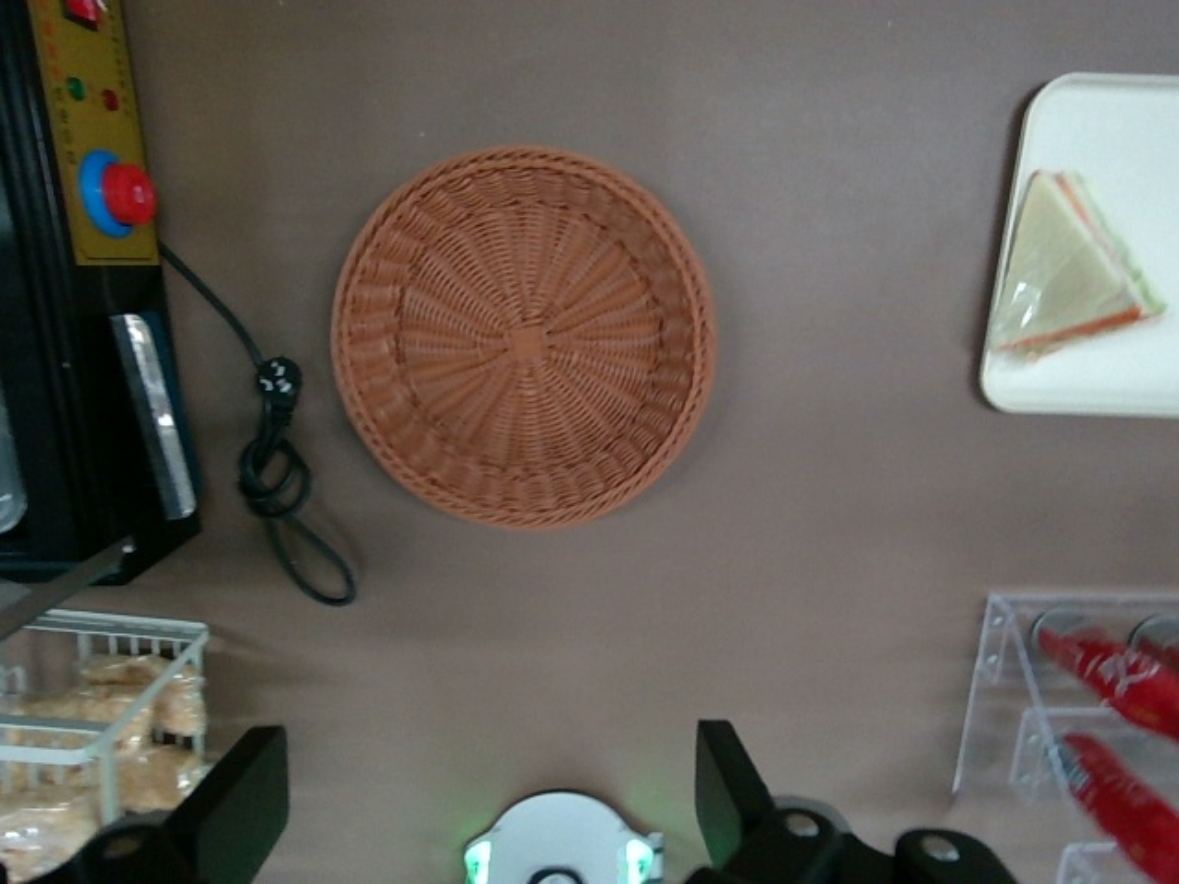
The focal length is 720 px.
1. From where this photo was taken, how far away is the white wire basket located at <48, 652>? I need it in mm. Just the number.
665
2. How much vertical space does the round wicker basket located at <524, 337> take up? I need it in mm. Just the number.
54
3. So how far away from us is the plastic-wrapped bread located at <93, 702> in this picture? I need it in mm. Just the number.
587
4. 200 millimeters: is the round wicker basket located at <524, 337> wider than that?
yes
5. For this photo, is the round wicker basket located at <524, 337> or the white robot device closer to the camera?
round wicker basket
